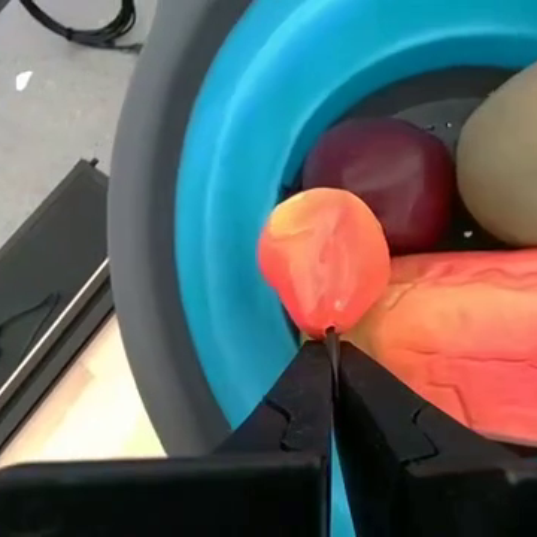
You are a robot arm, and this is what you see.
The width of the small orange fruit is 2.9 cm.
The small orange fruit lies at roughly 10.5 cm from the camera.
